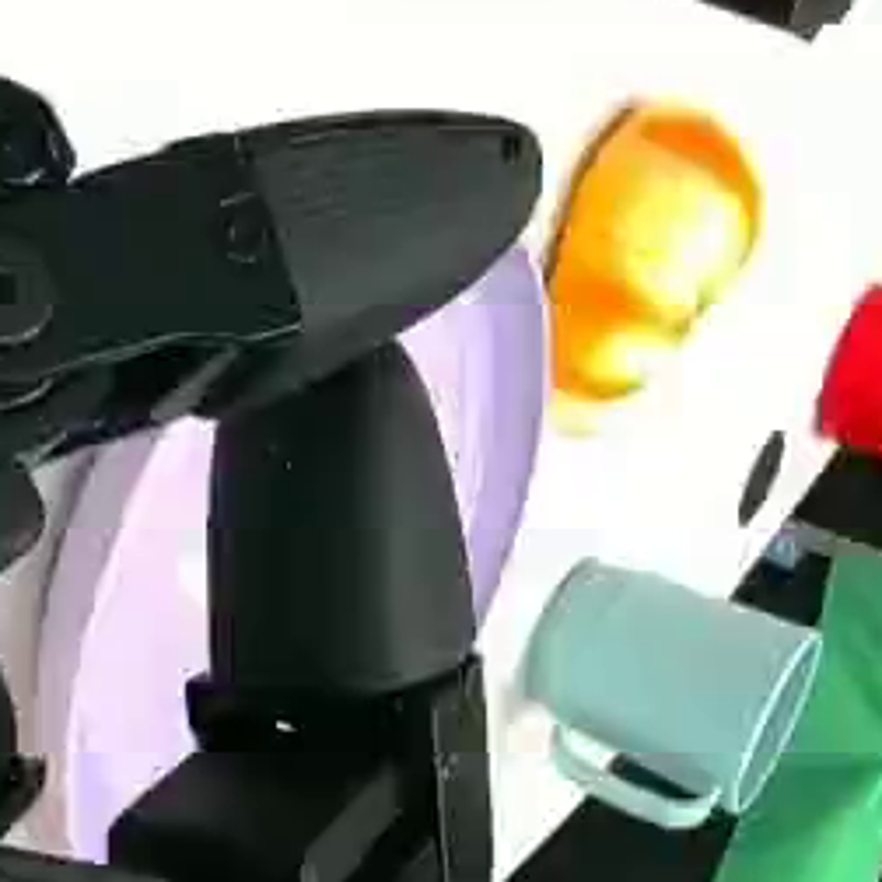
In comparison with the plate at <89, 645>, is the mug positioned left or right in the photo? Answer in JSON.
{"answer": "right"}

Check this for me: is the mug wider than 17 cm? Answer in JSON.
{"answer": false}

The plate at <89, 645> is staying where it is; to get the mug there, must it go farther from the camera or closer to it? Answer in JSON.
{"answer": "closer"}

